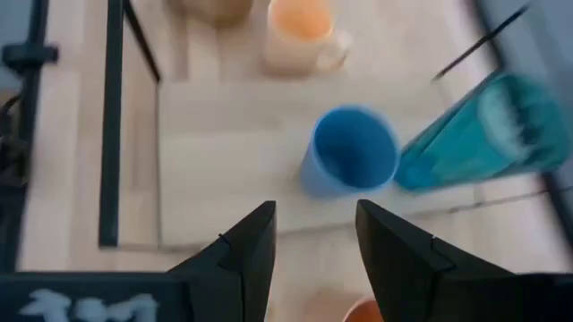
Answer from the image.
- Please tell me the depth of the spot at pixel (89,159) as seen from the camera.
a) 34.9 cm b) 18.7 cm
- a
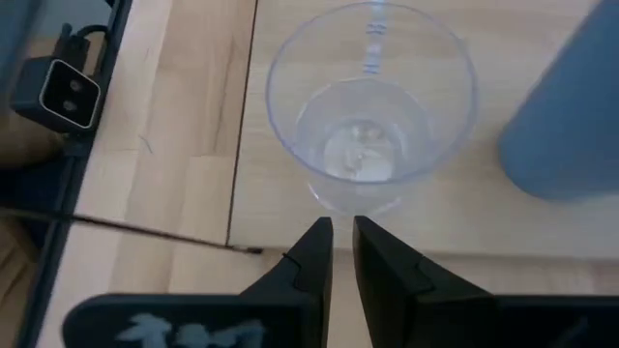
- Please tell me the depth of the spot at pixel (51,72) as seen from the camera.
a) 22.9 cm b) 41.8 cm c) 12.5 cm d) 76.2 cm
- a
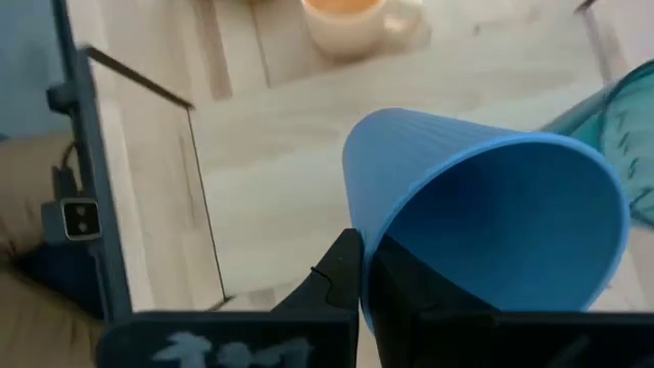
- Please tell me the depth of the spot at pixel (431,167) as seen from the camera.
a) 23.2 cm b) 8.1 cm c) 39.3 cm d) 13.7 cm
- b
